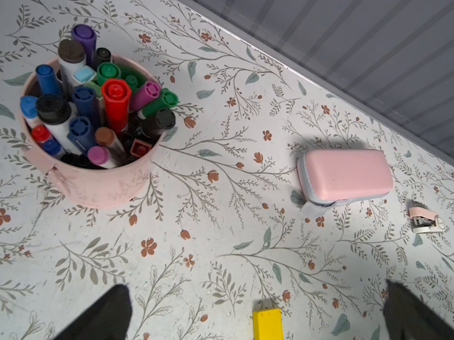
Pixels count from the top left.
teleop check: sideways distance from claw to the pink bucket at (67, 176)? Round it. Reply in plain English.
=> Something like 13cm to the left.
